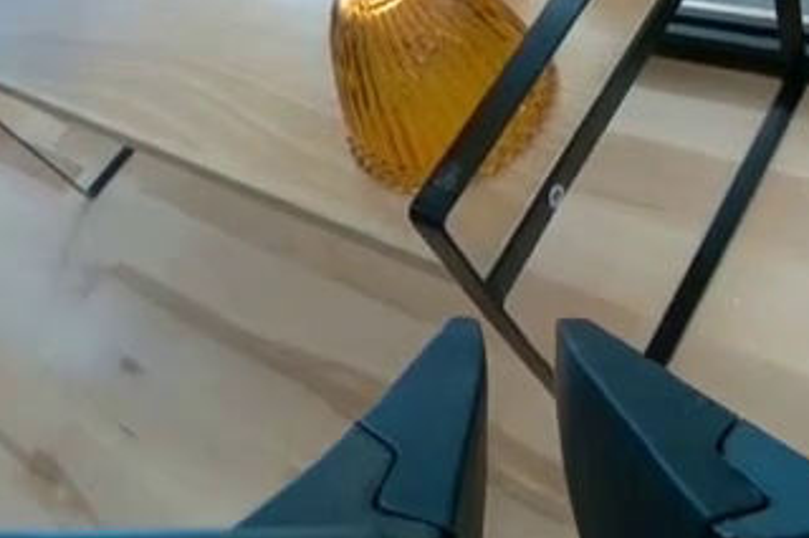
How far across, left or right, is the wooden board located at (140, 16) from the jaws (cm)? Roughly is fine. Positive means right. -15
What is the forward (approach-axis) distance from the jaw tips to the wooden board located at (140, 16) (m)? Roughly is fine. 0.28
